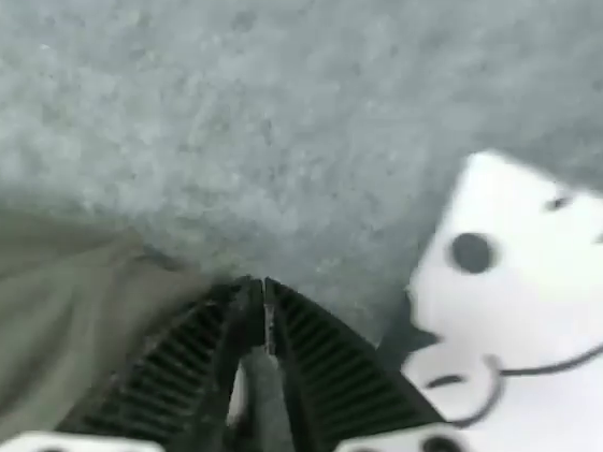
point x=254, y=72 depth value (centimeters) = 11.4
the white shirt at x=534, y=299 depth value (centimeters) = 11.8
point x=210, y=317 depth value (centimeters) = 11.3
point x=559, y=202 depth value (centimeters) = 11.3
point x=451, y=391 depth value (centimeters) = 12.5
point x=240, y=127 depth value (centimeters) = 11.7
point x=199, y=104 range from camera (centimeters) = 11.5
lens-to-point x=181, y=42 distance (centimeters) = 11.1
